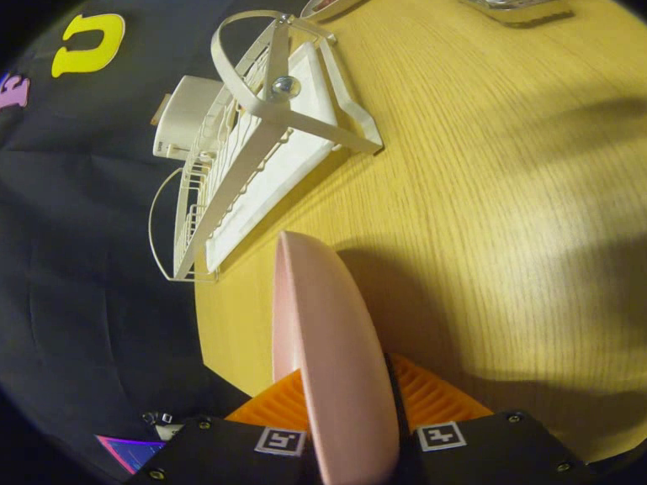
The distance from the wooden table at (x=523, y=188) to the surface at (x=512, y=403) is 11.3 cm.
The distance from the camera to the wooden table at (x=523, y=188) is 9.5 cm.
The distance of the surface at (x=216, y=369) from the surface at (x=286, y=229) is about 42.5 cm.
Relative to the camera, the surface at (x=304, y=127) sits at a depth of 14.6 cm.
